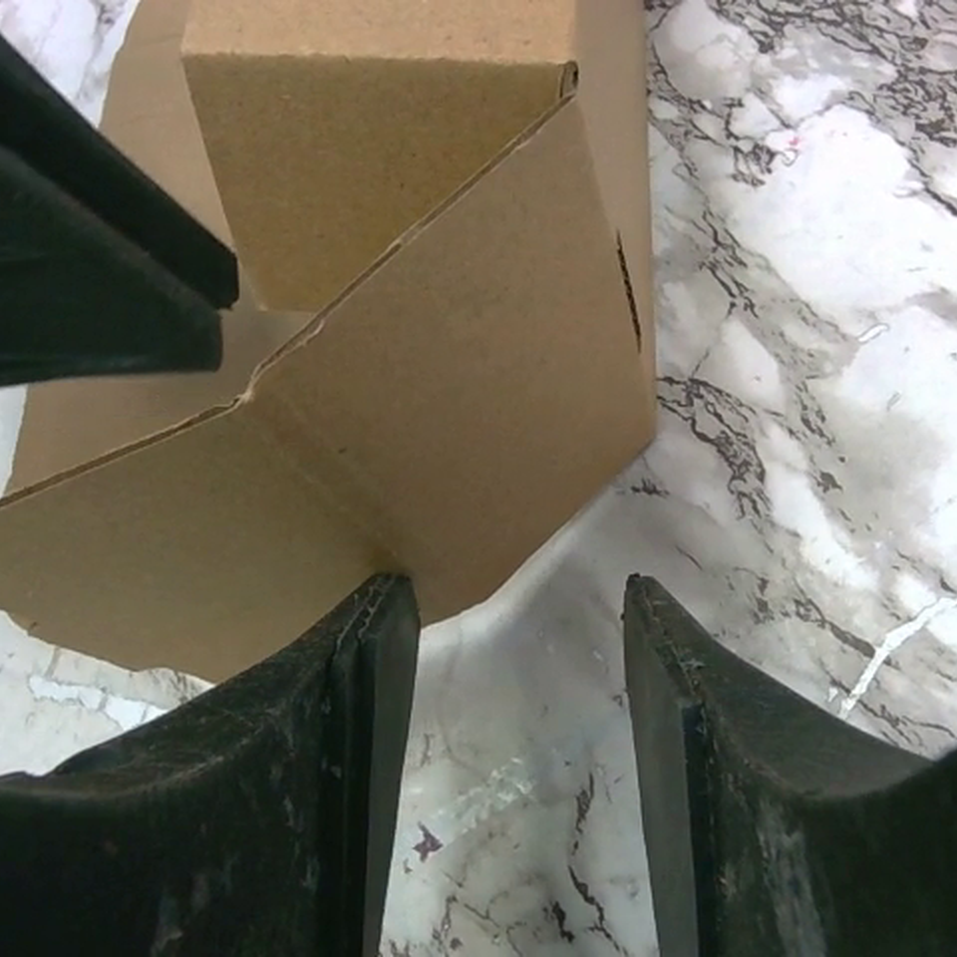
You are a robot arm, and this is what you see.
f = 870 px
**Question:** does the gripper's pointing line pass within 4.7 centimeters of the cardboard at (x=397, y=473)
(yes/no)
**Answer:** yes

